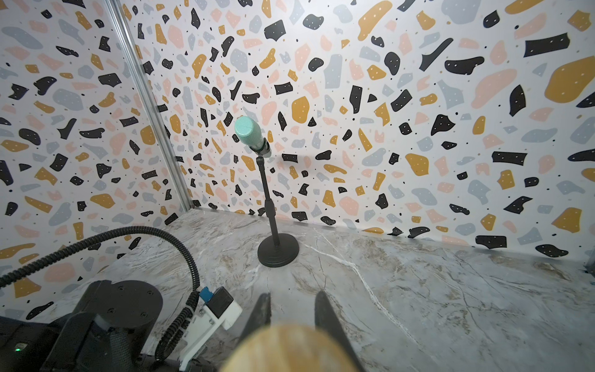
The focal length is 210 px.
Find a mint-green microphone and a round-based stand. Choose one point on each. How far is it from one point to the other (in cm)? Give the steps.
Mint-green microphone: pixel (249, 133), depth ≈ 37.4 cm
Round-based stand: pixel (273, 256), depth ≈ 54.3 cm
Difference in the image plane ≈ 26.1 cm
Depth difference = 54.3 - 37.4 = 16.9 cm
Total distance = √(difference in the image plane² + depth difference²) = √(26.1² + 16.9²) = 31.1 cm
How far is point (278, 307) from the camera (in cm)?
43.5
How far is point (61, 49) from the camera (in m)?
0.579
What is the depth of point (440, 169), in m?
0.489
